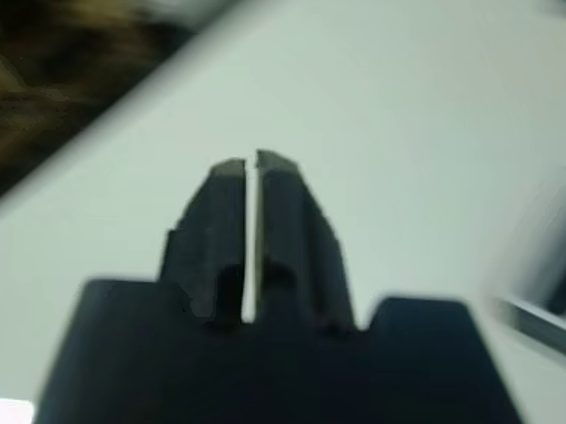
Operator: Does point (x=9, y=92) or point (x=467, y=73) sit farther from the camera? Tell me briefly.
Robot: Between point (x=9, y=92) and point (x=467, y=73), the more distant from the lens is point (x=9, y=92).
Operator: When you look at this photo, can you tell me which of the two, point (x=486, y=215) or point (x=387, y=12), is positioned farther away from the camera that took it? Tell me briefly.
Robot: Between point (x=486, y=215) and point (x=387, y=12), the greater distance from the camera belongs to point (x=387, y=12).
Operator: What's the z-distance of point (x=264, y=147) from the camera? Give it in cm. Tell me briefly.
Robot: The camera sees point (x=264, y=147) at a depth of 43.8 cm.
